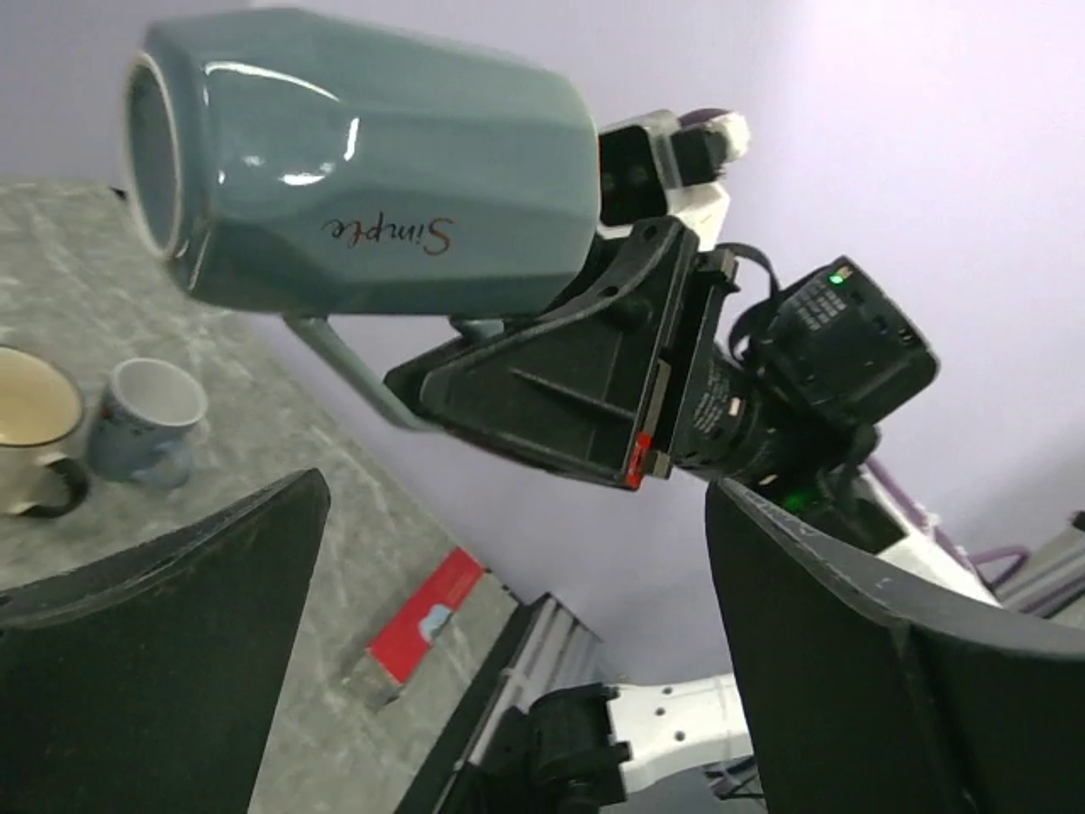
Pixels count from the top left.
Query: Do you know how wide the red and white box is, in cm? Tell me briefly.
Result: The red and white box: about 3.9cm.
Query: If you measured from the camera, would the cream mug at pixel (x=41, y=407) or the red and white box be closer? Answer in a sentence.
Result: The cream mug sits closer.
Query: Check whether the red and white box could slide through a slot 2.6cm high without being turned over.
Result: Nope
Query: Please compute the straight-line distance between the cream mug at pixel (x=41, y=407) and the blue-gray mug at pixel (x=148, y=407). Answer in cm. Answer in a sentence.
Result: The distance is about 7.2cm.
